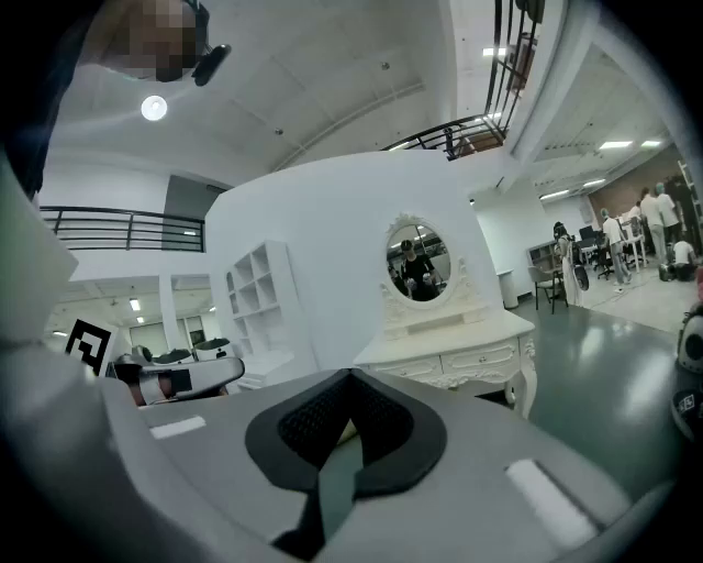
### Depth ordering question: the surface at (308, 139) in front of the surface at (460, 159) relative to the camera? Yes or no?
no

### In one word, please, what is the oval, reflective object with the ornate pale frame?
Mirror

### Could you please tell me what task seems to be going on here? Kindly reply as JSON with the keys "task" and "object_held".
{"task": "unclear; the gripper is in a large indoor space facing white furniture", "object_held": "none visible"}

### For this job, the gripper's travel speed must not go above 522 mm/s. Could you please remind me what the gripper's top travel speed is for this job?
The gripper's top travel speed is 522 mm/s.

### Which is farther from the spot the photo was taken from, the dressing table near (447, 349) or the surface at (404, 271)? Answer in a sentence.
Between the dressing table near (447, 349) and the surface at (404, 271), the object deeper in the scene is the surface at (404, 271).

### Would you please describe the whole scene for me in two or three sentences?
A wide fisheye view looks past dark gripper fingers into a large, bright indoor hall with white walls and upper-level railings. An ornate white dressing table with an oval mirror stands near the middle, with white shelving to its left. Several people are gathered in the background on the right.

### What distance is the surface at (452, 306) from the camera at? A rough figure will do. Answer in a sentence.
Relative to the camera, the surface at (452, 306) sits at a depth of 102 cm.

